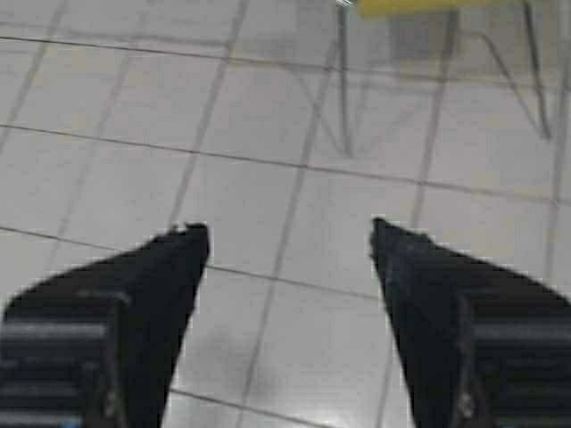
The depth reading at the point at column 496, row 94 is 1.36 meters.
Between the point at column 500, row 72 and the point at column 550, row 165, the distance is 0.26 meters.
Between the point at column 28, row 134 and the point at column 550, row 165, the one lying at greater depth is the point at column 28, row 134.
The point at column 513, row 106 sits 1.34 meters from the camera.
